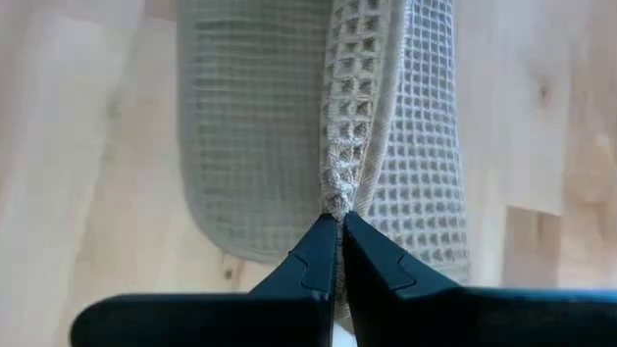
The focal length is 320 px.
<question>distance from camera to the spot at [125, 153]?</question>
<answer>about 18.8 centimeters</answer>
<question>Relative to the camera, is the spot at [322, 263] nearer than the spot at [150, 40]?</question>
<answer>yes</answer>
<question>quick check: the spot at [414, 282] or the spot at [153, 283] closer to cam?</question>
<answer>the spot at [414, 282]</answer>
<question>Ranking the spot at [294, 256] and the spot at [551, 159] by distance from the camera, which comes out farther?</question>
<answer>the spot at [551, 159]</answer>
